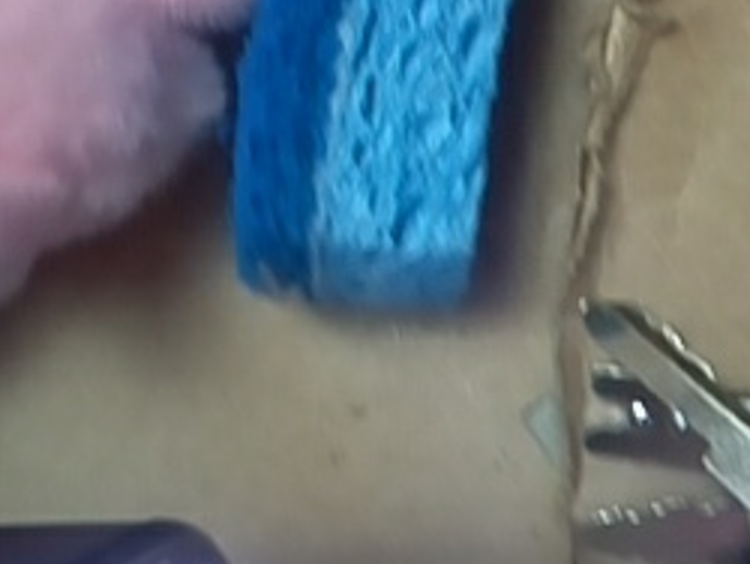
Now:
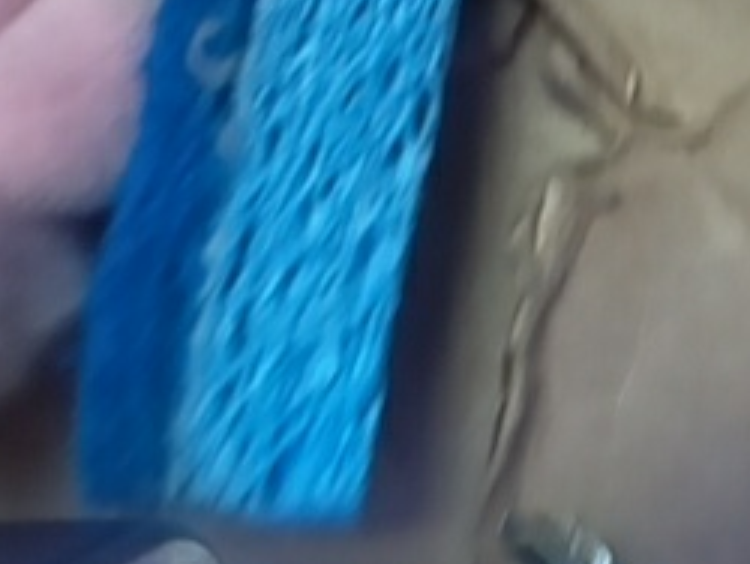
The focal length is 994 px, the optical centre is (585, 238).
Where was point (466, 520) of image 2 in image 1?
[548, 310]
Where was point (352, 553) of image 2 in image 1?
[450, 340]
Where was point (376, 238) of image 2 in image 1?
[477, 24]
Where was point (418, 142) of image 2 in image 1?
out of view
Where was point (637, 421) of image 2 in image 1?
[696, 222]
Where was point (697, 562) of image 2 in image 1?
out of view
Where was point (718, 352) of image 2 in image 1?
out of view
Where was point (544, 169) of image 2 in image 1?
out of view
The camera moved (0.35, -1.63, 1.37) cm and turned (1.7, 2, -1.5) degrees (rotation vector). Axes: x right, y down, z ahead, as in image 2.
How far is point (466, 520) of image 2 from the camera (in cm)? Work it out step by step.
In image 1: (548, 310)
Lens distortion: small
Corrected for the turn = (548, 310) rotated by (-1.7, -2, 1.5) degrees = (511, 338)
Disparity in y = 338 − 520 = -182 px
Pixels from centre = 338 − 238 = 100 px
Depth = (focal length × move down − pixels from centre × move ahead) / disparity = (994 × (-1.63) − 100 × 1.37) / (-182) = (-1620.22 − 137) / (-182) = -1757.22 / (-182) = 9.7 cm
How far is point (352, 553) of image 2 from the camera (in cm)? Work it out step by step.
In image 1: (450, 340)
Lens distortion: small
Corrected for the turn = (450, 340) rotated by (-1.7, -2, 1.5) degrees = (411, 366)
Disparity in y = 366 − 553 = -187 px
Pixels from centre = 366 − 238 = 128 px
Depth = (focal length × move down − pixels from centre × move ahead) / disparity = (994 × (-1.63) − 128 × 1.37) / (-187) = (-1620.22 − 175.36) / (-187) = -1795.58 / (-187) = 9.6 cm
